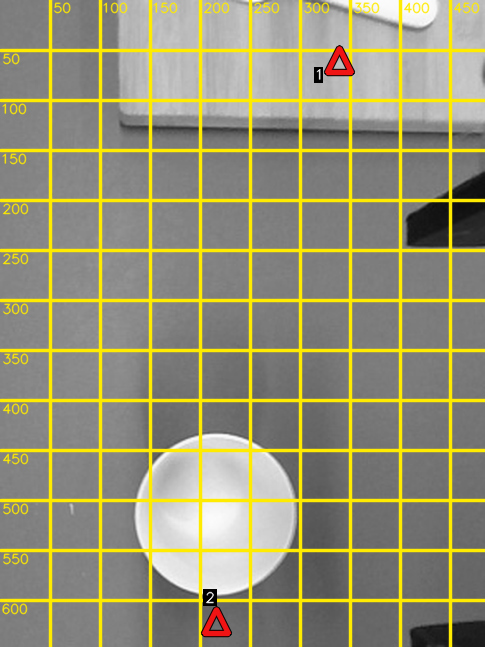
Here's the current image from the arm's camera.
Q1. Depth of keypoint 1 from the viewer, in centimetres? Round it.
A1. around 40 cm

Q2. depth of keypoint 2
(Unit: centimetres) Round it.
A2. around 36 cm

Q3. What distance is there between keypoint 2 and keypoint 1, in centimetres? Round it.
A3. around 34 cm

